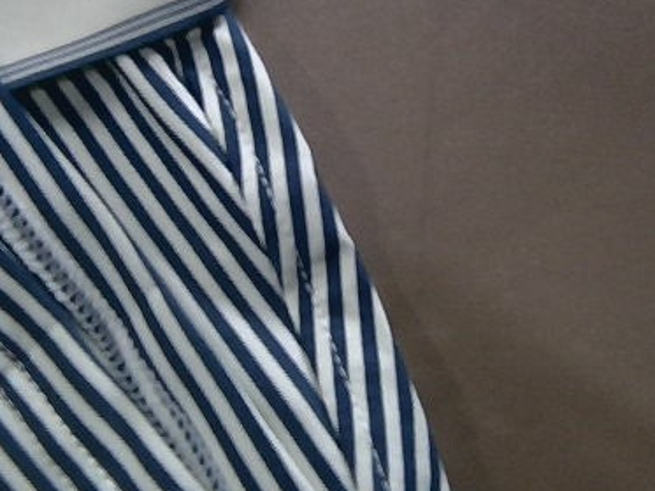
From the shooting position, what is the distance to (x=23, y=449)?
0.16 m

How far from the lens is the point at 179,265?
0.17m

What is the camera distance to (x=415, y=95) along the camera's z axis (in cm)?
17.2

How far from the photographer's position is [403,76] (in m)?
0.17

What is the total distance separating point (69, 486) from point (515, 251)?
101 mm

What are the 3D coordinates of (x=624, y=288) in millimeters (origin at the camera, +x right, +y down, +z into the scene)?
(60, 9, 166)

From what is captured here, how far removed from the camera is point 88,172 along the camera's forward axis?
0.561ft

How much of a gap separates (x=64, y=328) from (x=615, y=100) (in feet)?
0.41

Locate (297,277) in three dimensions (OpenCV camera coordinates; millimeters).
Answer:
(-6, 7, 168)

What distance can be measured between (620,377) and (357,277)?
56 millimetres

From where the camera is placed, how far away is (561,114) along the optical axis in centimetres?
17.0

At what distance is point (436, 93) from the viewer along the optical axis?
0.563 ft

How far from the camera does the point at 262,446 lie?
158 mm

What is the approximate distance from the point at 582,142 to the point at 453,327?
47 millimetres

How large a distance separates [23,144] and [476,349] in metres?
0.10

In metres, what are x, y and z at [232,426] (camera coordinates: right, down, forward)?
(-0.018, 0.035, 0.160)

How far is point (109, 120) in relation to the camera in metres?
0.17
